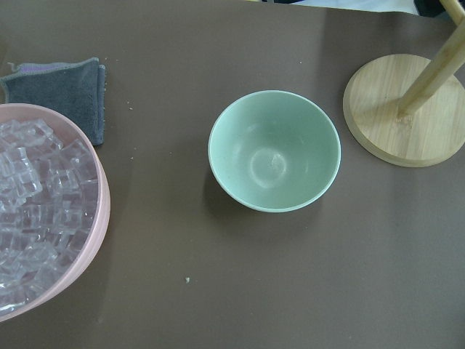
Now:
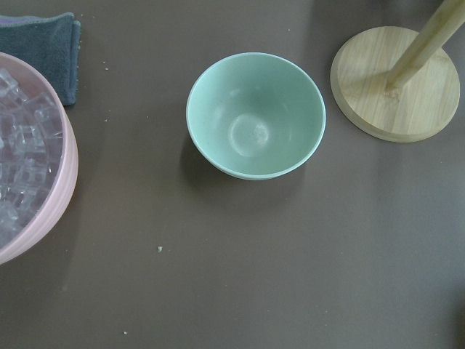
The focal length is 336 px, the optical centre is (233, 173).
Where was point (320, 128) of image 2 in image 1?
[336, 159]
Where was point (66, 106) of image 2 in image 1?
[95, 146]
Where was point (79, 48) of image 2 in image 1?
[105, 90]
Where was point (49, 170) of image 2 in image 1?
[86, 212]
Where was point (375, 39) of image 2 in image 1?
[385, 67]
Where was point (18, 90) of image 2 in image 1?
[53, 137]
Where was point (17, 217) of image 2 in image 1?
[56, 256]
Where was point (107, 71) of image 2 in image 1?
[131, 111]
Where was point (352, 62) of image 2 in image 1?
[363, 92]
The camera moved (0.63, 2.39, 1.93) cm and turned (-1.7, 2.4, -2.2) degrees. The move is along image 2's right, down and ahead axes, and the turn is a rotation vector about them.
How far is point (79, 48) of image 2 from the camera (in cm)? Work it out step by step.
Same point in image 1: (105, 90)
Lens distortion: small
Without the rotation = (105, 90) rotated by (1.7, -2.4, 2.2) degrees = (91, 73)
Parallax in y = 73 - 48 = 25 px
Pixels from centre = 73 - 173 = -100 px
Depth = (focal length · move down - pixels from centre · move ahead) / parallax = (336 · 2.39 - (-100) · 1.93) / 25 = (803.04 - (-193)) / 25 = 996.04 / 25 = 39.8 cm
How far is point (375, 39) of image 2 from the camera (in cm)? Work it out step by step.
Same point in image 1: (385, 67)
Lens distortion: small
Without the rotation = (385, 67) rotated by (1.7, -2.4, 2.2) degrees = (374, 64)
Parallax in y = 64 - 39 = 25 px
Pixels from centre = 64 - 173 = -109 px
Depth = (focal length · move down - pixels from centre · move ahead) / parallax = (336 · 2.39 - (-109) · 1.93) / 25 = (803.04 - (-210.37)) / 25 = 1013.41 / 25 = 40.5 cm
